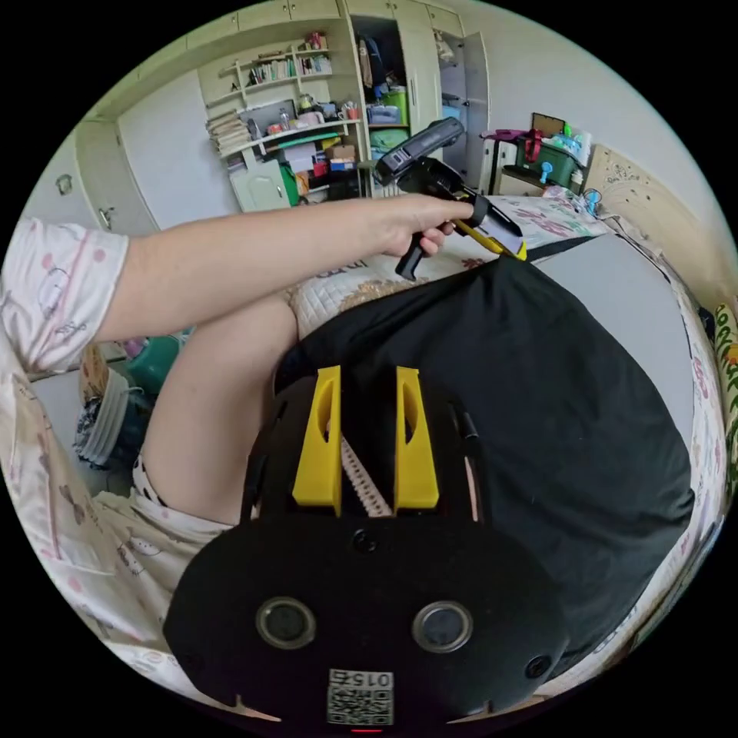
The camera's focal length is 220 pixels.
Going by depth from the camera, is the surface at column 324, row 185 the nearer one relative to the surface at column 535, row 535? (Y/N)
N
Going by depth from the camera, is the surface at column 381, row 262 the nearer one relative to the surface at column 540, row 277? (Y/N)
N
Going by depth from the camera, is the surface at column 550, row 306 the nearer one relative to the surface at column 360, row 188? (Y/N)
Y
